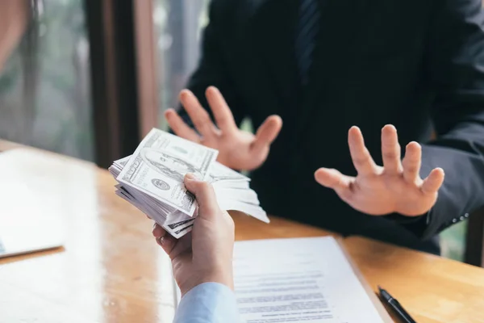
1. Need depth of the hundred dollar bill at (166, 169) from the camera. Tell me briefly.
Approximately 0.94 m.
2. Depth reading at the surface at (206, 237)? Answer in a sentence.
That's 0.85 m.
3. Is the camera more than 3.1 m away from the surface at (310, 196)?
No
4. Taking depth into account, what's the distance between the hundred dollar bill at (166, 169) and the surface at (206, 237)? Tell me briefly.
Straight line: 0.12 m.
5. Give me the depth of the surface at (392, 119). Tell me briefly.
Roughly 1.32 m from the viewpoint.
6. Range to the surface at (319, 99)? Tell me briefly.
Depth: 1.35 m.
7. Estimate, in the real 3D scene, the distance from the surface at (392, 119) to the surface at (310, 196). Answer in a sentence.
My estimate is 0.18 m.
